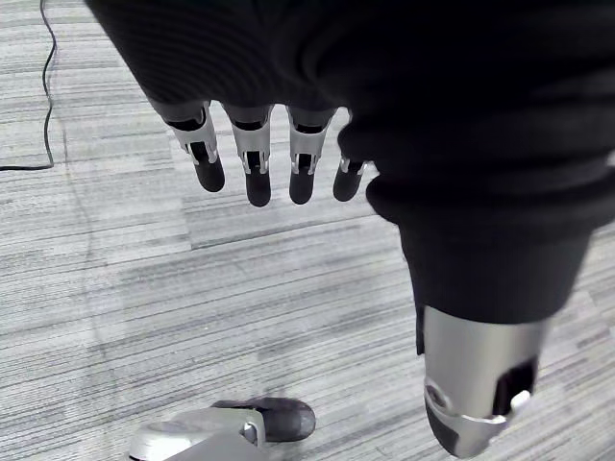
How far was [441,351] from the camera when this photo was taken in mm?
65

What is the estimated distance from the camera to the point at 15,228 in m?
0.550

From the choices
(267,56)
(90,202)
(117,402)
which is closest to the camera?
(267,56)

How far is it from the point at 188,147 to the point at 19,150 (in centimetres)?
75.0

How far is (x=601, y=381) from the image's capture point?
2.170 ft

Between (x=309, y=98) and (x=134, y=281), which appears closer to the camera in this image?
(x=309, y=98)

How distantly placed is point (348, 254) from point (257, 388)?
12.90 inches

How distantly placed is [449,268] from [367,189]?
0.026 metres

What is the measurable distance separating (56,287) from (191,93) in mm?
634

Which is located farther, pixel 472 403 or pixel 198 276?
pixel 198 276

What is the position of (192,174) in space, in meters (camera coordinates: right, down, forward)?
(-0.279, -0.149, 0.665)

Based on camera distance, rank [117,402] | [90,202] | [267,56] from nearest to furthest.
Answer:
[267,56] < [117,402] < [90,202]

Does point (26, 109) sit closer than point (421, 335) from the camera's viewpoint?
No

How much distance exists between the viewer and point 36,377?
47.0 centimetres

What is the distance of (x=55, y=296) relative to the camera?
0.520 metres

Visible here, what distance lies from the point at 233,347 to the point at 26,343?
33.7 cm

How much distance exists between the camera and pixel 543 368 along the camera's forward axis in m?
0.649

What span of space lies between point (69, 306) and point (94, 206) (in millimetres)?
205

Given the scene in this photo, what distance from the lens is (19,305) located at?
502 mm

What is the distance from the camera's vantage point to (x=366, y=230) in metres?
0.695

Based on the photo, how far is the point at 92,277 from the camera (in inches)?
21.51

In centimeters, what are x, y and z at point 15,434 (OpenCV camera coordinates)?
(-46.1, 30.1, 43.5)

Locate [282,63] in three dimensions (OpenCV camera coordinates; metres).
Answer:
(-0.007, -0.038, 0.062)
